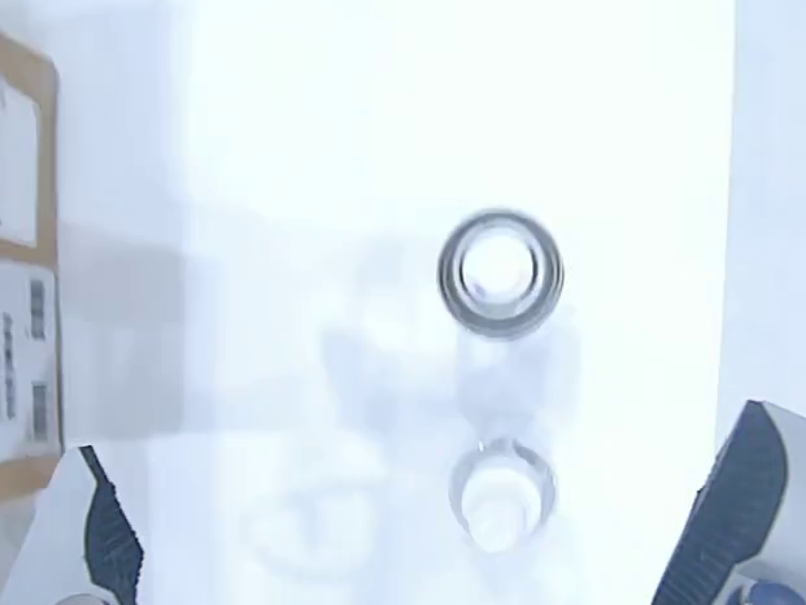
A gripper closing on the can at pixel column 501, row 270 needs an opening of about 0.044 m.
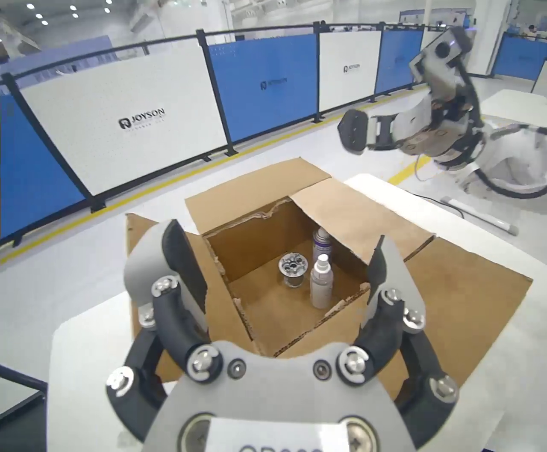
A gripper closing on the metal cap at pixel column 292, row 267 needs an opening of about 0.058 m.
